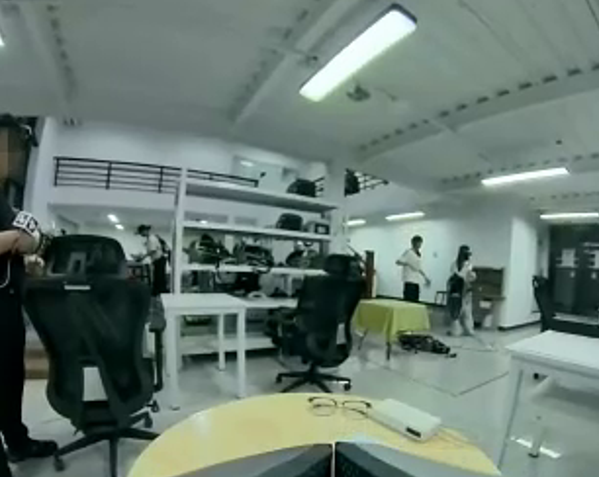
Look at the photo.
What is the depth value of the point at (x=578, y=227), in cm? 455 cm
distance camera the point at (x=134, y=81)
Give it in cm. 294 cm
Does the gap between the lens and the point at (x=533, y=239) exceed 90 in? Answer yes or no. yes
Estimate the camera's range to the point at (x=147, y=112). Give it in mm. 3428 mm
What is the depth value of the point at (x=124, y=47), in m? 2.40 m
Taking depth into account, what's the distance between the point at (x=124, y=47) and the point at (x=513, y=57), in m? 3.38 m
